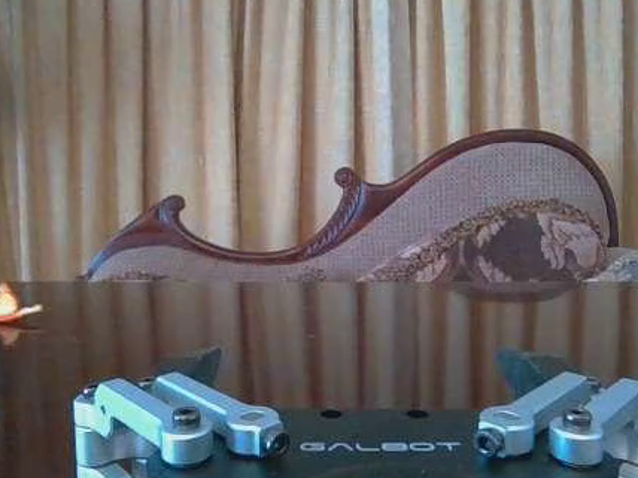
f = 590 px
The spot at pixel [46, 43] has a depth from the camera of 2.43m.
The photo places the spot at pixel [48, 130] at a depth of 2.46m.
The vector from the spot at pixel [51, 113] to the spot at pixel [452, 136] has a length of 1.66m.
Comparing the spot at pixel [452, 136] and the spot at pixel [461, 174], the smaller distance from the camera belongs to the spot at pixel [461, 174].
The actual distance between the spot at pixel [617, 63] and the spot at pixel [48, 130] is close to 2.31m.
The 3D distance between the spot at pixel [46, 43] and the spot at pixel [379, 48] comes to 1.38m.
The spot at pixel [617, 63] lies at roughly 2.19m from the camera.
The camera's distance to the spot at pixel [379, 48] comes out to 2.25m.
